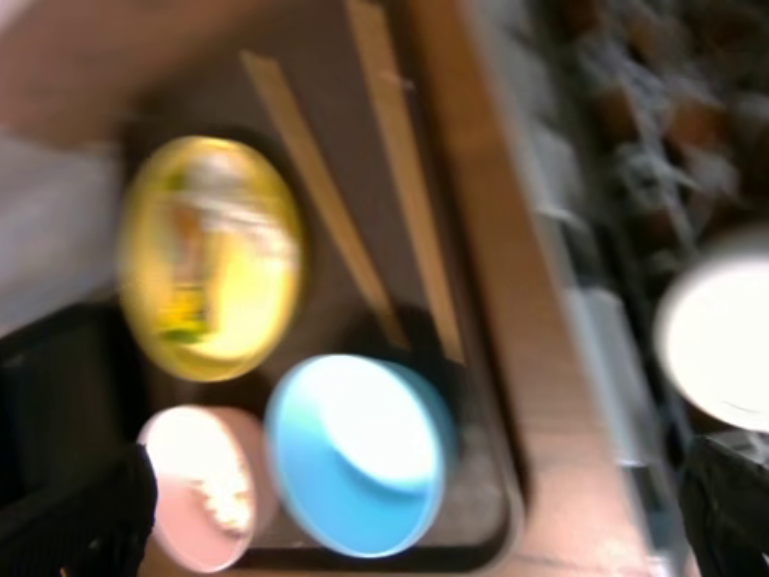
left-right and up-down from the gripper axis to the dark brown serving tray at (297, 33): 7.8 centimeters to the left / 8.2 centimeters up
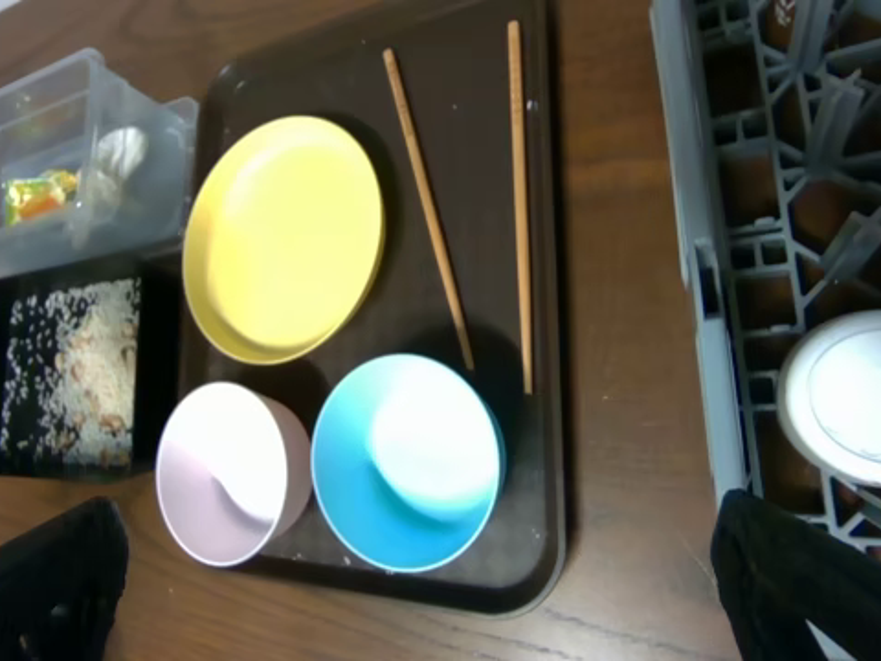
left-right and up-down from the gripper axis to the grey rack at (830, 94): 16.2 centimeters to the right / 5.9 centimeters up
